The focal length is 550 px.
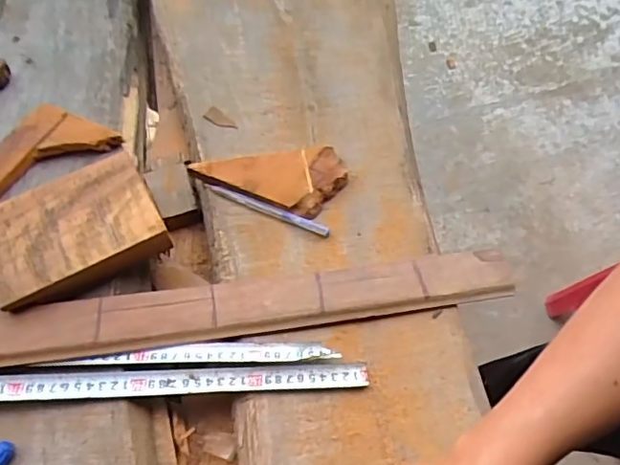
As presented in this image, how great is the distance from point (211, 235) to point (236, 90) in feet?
0.62

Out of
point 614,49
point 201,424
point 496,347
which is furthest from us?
point 614,49

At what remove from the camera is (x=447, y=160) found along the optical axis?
1.38m

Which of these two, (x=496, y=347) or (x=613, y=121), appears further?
(x=613, y=121)

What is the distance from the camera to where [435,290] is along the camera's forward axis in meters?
0.52

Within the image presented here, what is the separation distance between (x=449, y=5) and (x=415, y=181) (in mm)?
1220

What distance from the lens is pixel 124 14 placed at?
68.8cm

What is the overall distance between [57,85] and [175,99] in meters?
0.13

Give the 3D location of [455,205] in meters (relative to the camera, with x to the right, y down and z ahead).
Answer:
(0.350, -0.065, 1.311)

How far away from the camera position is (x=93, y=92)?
622 millimetres

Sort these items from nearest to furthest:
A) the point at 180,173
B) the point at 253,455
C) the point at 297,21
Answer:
the point at 253,455
the point at 180,173
the point at 297,21

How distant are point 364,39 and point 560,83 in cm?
101.5

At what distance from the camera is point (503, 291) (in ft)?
1.73

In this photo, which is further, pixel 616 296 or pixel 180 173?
pixel 180 173

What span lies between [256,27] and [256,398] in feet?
1.52

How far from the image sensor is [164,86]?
26.61 inches

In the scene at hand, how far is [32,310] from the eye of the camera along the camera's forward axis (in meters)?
0.48

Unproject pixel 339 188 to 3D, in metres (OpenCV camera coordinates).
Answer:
(0.031, -0.046, 0.576)

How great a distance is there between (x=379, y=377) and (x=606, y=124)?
127.1cm

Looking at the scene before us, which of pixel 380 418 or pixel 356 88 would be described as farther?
pixel 356 88

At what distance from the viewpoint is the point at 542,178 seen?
4.509ft

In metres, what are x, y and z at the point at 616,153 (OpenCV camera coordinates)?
(0.795, -0.205, 1.415)

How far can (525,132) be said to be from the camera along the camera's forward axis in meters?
1.43
